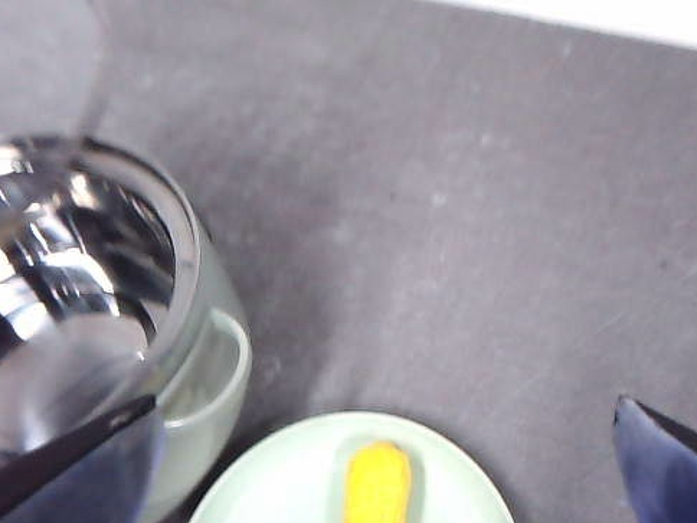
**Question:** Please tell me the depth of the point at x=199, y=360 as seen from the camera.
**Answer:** 343 mm

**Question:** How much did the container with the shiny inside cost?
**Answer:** I can't tell its price from the photo.

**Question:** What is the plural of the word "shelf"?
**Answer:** The plural of "shelf" is "shelves".

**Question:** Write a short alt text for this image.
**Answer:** A pale green plate with a yellow object on it sits beside a shiny-lined container on a grey surface.

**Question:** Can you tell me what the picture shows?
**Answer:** It shows a grey surface seen from above, with a pale green container with a shiny metallic interior on the left, a round pale plate holding a long yellow item at the bottom, and dark gripper fingers at the edges.

